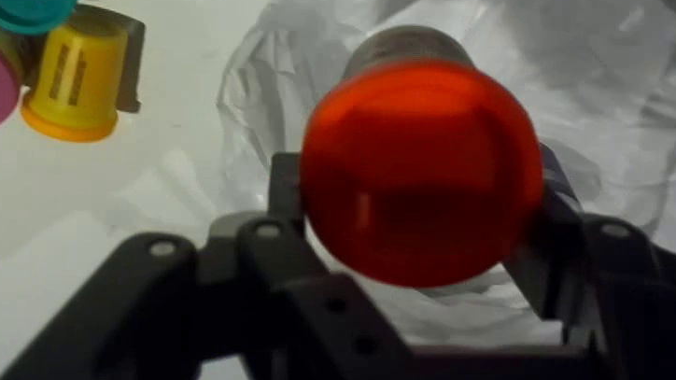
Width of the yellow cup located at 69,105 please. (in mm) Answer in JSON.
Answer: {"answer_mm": 41}
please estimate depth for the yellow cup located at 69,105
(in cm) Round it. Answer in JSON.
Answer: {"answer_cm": 34}
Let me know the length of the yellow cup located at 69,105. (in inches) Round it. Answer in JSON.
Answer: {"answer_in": 3}
